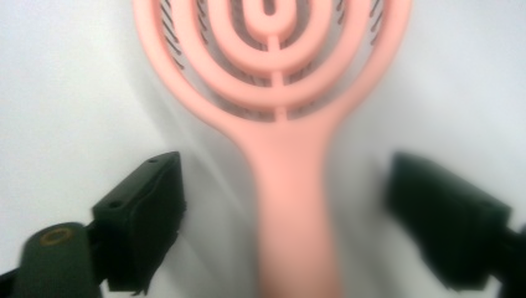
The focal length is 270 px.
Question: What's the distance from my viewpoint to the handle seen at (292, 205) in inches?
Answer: 2.9 inches

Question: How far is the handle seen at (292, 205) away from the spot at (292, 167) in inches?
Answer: 0.4 inches

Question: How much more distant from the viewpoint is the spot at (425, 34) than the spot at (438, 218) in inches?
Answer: 1.6 inches

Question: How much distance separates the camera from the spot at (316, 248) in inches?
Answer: 2.9 inches

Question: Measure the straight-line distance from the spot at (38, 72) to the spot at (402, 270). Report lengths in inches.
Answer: 6.2 inches

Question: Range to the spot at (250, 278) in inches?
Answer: 3.9 inches

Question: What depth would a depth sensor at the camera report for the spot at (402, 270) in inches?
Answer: 3.9 inches

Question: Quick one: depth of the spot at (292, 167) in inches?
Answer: 3.0 inches

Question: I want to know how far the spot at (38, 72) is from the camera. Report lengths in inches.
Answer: 4.1 inches

